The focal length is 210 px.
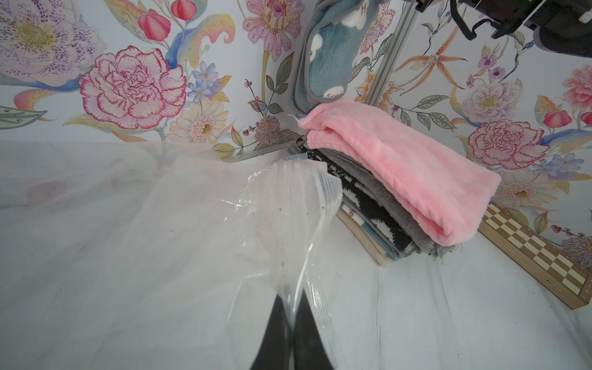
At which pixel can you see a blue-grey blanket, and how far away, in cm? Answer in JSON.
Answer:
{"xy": [329, 64], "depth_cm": 38.2}

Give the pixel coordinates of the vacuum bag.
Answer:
(160, 224)

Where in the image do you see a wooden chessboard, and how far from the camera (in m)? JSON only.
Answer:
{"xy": [538, 252], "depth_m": 0.471}

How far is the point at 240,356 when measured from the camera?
10.08 inches

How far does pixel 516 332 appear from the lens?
1.169 feet

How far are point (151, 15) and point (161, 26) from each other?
0.02 metres

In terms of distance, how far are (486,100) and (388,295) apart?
1.980 ft

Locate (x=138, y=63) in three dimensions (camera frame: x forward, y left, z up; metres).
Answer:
(0.338, 0.253, 0.178)

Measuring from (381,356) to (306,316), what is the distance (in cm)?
30.8

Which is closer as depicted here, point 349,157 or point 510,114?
point 349,157

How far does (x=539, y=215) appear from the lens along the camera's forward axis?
1.873 feet

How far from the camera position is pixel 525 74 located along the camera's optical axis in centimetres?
52.4

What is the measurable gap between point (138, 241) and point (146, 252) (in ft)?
0.08

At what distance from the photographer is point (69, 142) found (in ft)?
1.10

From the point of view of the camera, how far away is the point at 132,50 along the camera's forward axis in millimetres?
325

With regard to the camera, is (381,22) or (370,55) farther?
(370,55)

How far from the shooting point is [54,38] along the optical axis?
27.0 cm

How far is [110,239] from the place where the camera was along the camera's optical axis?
0.32 metres

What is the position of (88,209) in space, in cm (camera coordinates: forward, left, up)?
(34.9, 34.5, -4.6)

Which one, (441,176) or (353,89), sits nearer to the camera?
(441,176)
